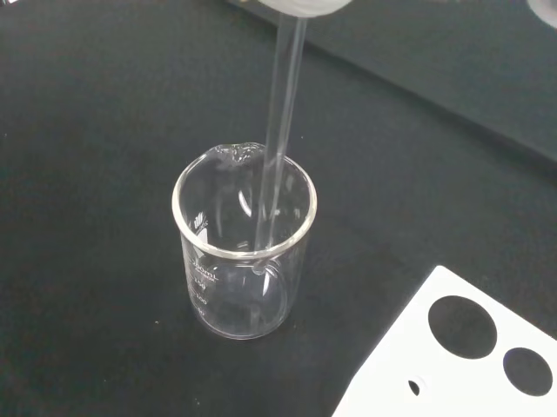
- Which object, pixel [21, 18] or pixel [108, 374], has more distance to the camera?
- Pixel [21, 18].
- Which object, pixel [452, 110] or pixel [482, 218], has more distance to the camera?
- Pixel [452, 110].
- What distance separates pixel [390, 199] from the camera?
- 385 millimeters.
